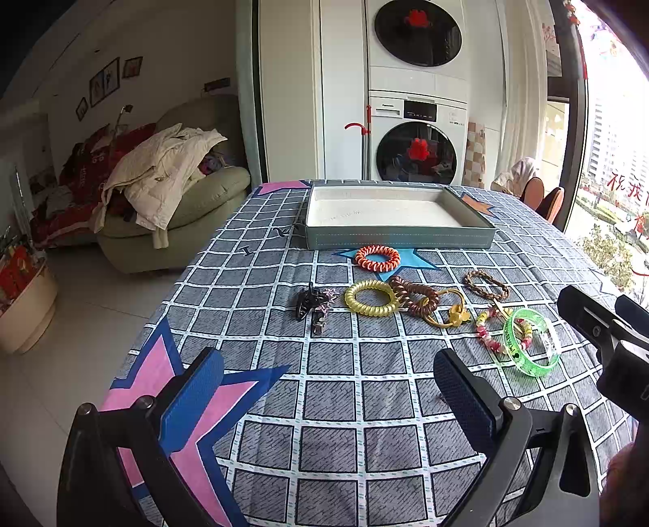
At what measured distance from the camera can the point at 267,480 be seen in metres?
0.119

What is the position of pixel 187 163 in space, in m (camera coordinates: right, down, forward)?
(-0.652, -0.532, 0.946)

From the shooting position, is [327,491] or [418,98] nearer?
[327,491]

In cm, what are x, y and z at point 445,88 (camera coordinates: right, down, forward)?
(66.9, -106.8, 99.6)

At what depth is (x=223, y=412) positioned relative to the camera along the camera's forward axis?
0.523 ft

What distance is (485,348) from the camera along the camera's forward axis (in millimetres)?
197

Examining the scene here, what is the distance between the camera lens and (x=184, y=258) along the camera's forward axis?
1091mm

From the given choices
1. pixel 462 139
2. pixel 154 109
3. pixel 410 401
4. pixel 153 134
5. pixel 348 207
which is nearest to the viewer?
pixel 410 401

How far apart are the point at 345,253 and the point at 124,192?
119.8 centimetres

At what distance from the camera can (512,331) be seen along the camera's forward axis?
18.1 centimetres

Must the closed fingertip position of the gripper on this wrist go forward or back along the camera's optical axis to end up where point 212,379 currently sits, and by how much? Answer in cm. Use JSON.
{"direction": "back", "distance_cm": 3.7}

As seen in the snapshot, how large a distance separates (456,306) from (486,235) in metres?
0.169

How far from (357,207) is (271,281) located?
251 millimetres

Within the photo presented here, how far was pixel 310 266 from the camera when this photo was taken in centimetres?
31.0

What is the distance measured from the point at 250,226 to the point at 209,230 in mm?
728

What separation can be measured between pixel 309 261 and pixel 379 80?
133.5cm

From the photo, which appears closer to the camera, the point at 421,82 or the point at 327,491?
the point at 327,491

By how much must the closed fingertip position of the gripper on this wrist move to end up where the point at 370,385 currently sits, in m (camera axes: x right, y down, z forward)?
(0.033, 0.048, 0.048)

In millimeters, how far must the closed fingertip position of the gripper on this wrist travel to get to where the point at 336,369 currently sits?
73

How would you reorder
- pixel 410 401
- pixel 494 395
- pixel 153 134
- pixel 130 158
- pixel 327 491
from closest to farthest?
pixel 494 395 < pixel 327 491 < pixel 410 401 < pixel 130 158 < pixel 153 134

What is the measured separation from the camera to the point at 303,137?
1067 millimetres

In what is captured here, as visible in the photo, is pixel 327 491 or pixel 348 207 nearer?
pixel 327 491

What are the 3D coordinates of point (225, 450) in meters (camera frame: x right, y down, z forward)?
(-0.071, 0.121, 0.134)

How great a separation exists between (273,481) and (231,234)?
374mm

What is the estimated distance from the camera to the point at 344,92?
3.741 ft

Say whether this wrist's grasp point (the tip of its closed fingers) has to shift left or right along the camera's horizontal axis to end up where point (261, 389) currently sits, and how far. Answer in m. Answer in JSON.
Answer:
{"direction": "left", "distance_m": 0.052}

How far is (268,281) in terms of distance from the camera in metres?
0.291
